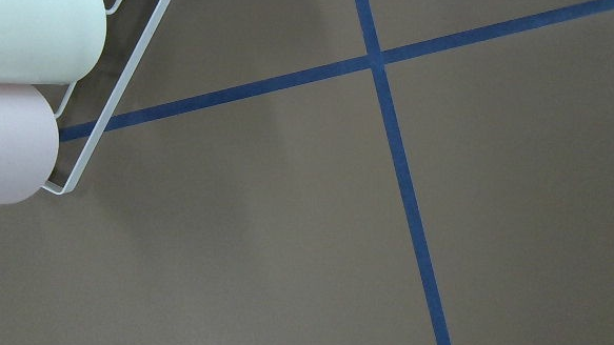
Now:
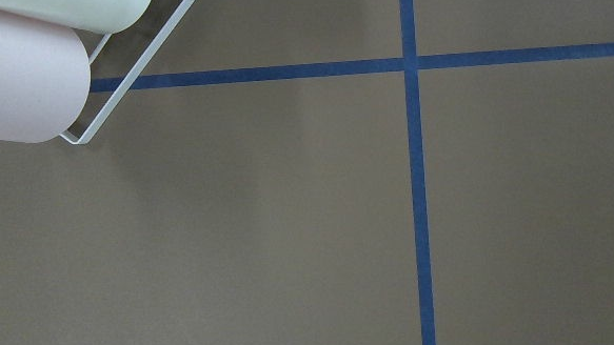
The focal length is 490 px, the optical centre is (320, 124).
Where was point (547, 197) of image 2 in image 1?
[532, 168]
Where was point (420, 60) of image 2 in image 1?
[385, 55]
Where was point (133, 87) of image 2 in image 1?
[107, 129]
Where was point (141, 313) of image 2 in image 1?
out of view
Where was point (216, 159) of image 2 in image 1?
[201, 185]
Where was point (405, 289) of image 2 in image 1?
[409, 282]
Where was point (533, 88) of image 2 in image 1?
[500, 64]
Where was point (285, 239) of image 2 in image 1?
[283, 252]
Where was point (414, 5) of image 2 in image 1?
[370, 2]
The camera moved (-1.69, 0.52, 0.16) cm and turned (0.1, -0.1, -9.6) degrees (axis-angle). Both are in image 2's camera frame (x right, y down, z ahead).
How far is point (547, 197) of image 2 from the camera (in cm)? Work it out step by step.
Match in image 1: (532, 168)
Lens distortion: small
Corrected for the turn = (532, 168) rotated by (-0.1, 0.1, 9.6) degrees = (523, 204)
Disparity in x = 523 - 547 = -24 px
Pixels from centre = 523 - 320 = 203 px
Depth = (focal length × move right - pixels from centre × move ahead) / disparity = (490 × (-1.69) - 203 × 0.16) / (-24) = (-828.1 - 32.48) / (-24) = -860.58 / (-24) = 35.9 cm
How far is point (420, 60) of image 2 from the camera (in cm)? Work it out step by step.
Match in image 1: (385, 55)
Lens distortion: small
Corrected for the turn = (385, 55) rotated by (-0.1, 0.1, 9.6) degrees = (396, 68)
Disparity in x = 396 - 420 = -24 px
Pixels from centre = 396 - 320 = 76 px
Depth = (focal length × move right - pixels from centre × move ahead) / disparity = (490 × (-1.69) - 76 × 0.16) / (-24) = (-828.1 - 12.16) / (-24) = -840.26 / (-24) = 35.0 cm
